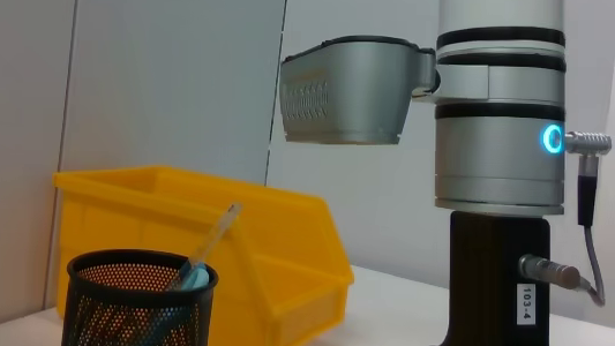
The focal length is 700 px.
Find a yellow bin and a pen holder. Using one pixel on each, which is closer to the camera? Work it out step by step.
Yellow bin: pixel (280, 262), depth ~ 61.6 cm
Pen holder: pixel (126, 325), depth ~ 35.7 cm
Compare the depths: 35.7 < 61.6
Answer: pen holder
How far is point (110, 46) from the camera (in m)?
0.66
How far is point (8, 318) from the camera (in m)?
0.59
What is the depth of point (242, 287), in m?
0.49
